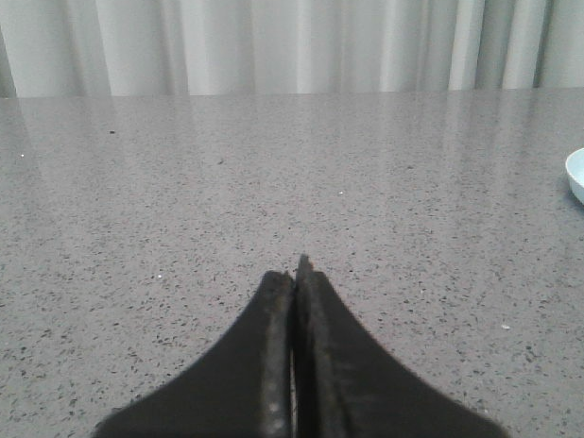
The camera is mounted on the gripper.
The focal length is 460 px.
What depth does the camera see the surface at (577,259) at?
=> 28.2 cm.
What depth does the camera see the surface at (253,337) at?
=> 8.5 cm.
What depth does the camera see the surface at (379,29) at?
=> 69.1 cm.
What depth does the camera see the surface at (386,218) at?
=> 33.6 cm.
What depth does the camera see the surface at (326,227) at?
=> 32.6 cm.
What depth does the camera see the surface at (228,167) at?
=> 44.2 cm.
From where this photo was taken, how far away is the surface at (482,25)?
=> 68.1 cm.
